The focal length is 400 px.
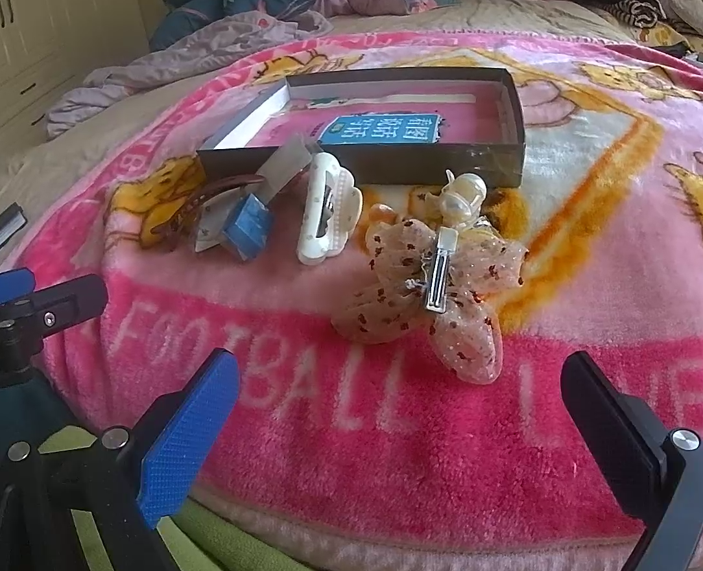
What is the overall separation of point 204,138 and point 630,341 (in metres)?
0.50

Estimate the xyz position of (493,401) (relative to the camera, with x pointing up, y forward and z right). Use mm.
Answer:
(-62, 191, 71)

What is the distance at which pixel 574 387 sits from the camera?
3.73 inches

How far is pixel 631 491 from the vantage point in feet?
0.20

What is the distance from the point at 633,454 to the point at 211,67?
1.11 m

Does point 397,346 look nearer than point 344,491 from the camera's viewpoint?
No

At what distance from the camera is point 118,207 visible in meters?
0.36

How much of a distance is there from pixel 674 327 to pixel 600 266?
67 mm

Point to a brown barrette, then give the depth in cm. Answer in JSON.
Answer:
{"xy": [190, 208], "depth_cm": 32.7}

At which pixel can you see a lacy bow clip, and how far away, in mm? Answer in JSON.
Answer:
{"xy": [436, 299], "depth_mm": 199}

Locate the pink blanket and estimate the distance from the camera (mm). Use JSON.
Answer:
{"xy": [663, 370], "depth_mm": 170}

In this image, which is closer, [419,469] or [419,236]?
[419,469]

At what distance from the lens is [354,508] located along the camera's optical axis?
0.19 metres

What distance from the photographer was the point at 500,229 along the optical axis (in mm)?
270

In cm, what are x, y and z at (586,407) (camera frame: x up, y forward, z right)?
(-3.4, 8.7, 6.0)

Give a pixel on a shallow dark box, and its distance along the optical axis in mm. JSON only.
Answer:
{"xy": [436, 159], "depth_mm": 297}

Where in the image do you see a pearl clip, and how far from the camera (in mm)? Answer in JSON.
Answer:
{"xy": [462, 201], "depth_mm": 250}

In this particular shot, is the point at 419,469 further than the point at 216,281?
No

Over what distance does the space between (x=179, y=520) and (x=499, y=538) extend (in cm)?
19.8

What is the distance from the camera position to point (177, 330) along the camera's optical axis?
10.32 inches

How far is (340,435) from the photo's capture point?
0.20 meters

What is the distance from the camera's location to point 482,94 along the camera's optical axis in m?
0.44
